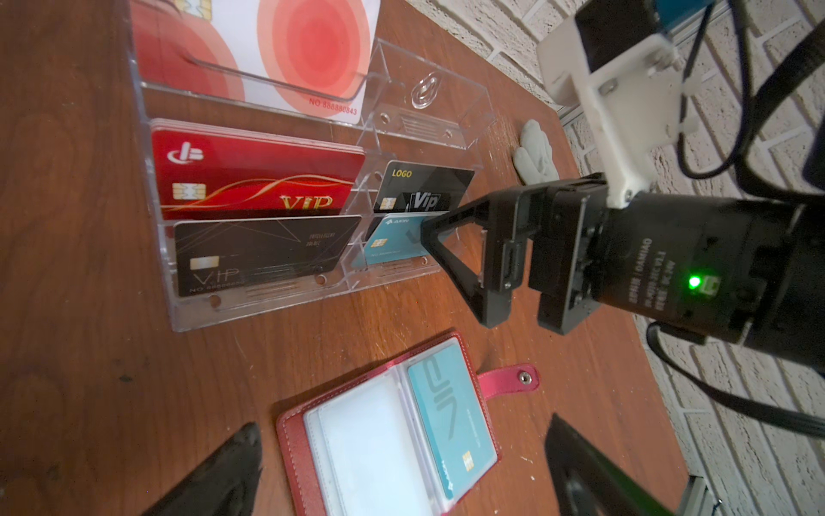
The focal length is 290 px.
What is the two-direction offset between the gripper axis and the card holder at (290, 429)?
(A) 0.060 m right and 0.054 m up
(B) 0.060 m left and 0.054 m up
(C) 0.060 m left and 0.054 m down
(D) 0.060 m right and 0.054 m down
(C)
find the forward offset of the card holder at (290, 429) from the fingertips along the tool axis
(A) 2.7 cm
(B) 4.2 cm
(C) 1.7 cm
(B)
